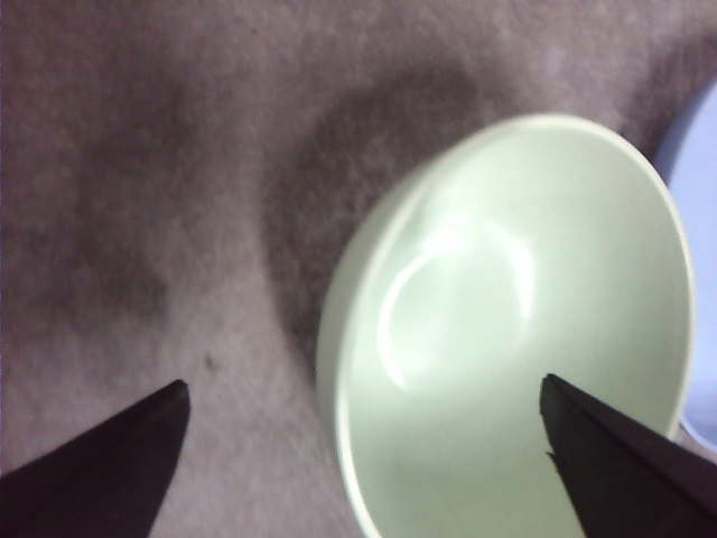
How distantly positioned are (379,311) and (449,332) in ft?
0.105

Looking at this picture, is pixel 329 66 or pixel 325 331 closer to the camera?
pixel 325 331

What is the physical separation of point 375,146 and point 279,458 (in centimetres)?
11.0

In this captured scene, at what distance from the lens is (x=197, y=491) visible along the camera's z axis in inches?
6.17

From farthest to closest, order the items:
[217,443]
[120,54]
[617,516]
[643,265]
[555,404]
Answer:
[643,265] > [217,443] > [120,54] > [555,404] > [617,516]

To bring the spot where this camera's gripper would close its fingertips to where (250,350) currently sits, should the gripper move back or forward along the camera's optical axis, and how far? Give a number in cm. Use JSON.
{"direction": "forward", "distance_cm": 3.7}

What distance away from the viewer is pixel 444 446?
187 millimetres

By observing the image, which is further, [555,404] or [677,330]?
[677,330]

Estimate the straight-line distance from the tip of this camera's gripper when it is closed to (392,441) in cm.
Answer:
5.6

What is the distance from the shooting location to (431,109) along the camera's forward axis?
7.18 inches

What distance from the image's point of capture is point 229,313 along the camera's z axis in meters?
0.156

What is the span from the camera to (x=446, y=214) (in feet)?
0.579

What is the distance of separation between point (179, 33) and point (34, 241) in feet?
0.224

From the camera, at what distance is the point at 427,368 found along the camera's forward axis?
0.620 ft

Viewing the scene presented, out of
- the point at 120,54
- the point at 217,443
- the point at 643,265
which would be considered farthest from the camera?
the point at 643,265

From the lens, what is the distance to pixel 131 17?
13.6 cm

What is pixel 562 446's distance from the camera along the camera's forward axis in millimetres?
109

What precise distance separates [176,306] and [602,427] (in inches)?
4.50

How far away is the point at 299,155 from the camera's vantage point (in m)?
0.161

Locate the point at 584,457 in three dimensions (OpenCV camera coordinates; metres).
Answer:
(0.043, 0.037, 0.101)

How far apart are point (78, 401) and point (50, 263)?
38 millimetres

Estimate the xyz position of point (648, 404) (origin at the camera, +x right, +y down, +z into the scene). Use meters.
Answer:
(0.102, 0.049, 0.186)

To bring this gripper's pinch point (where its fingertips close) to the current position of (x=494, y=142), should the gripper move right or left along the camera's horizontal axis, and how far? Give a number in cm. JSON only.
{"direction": "right", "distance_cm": 3.2}

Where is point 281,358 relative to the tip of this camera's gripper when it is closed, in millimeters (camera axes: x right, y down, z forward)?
(-29, -1, 42)

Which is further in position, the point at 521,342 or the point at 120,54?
the point at 521,342

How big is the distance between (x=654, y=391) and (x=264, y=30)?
18.0cm

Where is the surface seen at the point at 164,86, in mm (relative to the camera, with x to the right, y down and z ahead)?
(-56, -51, 142)
